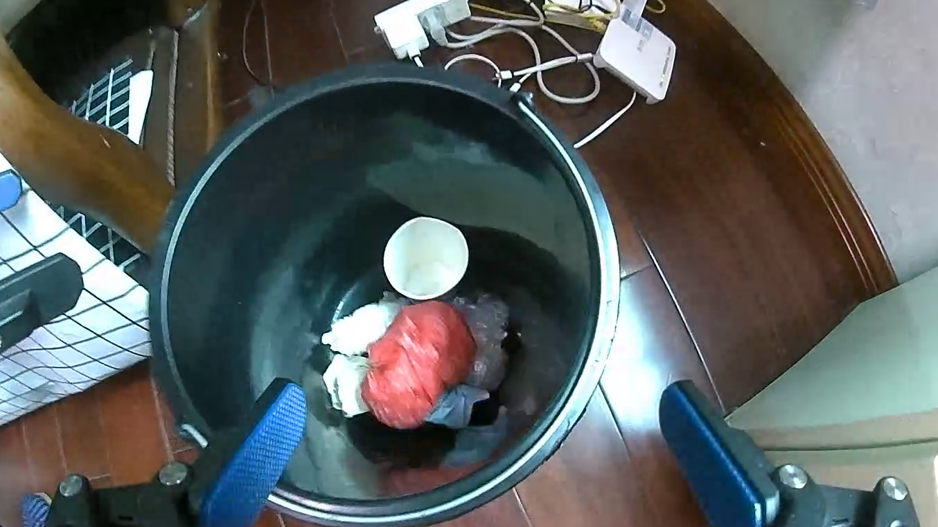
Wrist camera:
Input: Is the cup narrow enough to fit in a gripper that opens to 3 cm?
Output: No.
Input: Which side is the bin at (x=587, y=212) on compared to the cup in the image, right or left?
Output: Right.
Input: Imagine the robot picked up the bin at (x=587, y=212) and placed it at the cup. Would it have moved the object closer to the camera or farther from the camera?
Output: Farther.
